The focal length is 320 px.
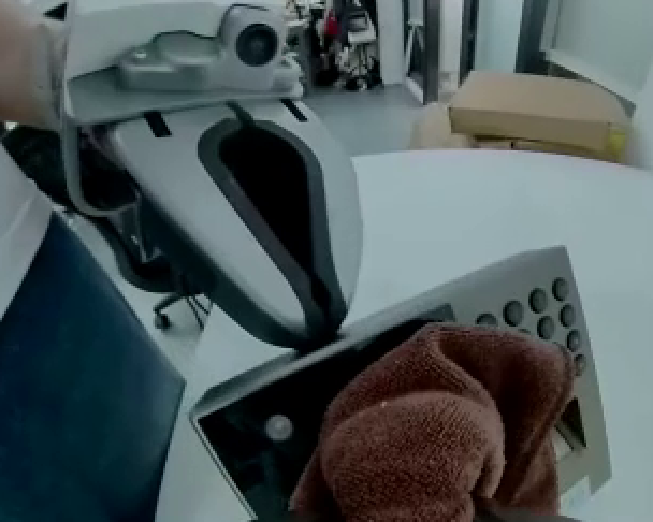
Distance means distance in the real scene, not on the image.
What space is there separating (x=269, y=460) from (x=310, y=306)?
0.163ft

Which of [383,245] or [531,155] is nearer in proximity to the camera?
[383,245]

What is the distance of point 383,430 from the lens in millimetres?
79

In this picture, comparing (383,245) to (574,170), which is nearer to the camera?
(383,245)

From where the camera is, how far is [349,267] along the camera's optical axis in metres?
0.116

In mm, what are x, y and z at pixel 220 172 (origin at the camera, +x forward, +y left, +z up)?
(117, 37, 31)

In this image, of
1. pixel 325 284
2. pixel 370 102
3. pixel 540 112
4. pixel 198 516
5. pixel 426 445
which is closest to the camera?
pixel 426 445

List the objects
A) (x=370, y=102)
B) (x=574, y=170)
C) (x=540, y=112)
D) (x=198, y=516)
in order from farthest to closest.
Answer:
(x=370, y=102), (x=540, y=112), (x=574, y=170), (x=198, y=516)

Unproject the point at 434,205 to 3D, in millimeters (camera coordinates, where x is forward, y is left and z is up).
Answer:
(345, -115, 64)

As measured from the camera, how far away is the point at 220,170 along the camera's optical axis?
0.118m

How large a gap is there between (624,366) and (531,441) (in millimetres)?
175

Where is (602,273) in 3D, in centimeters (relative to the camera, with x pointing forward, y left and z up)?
(23.4, -25.0, 0.0)

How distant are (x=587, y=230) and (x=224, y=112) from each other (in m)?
0.345

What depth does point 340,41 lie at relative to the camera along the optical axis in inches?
137.25

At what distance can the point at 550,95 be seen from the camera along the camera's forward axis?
0.460 m

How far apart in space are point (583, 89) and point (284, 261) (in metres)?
0.665

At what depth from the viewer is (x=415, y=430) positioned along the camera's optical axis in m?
0.076

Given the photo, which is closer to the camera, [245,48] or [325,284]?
[325,284]

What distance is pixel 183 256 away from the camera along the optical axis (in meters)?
0.104

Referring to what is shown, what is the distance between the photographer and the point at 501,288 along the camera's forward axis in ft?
0.339

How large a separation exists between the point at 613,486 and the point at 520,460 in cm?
12.4

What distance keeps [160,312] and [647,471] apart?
1.533 metres

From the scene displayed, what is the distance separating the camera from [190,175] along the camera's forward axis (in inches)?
4.44
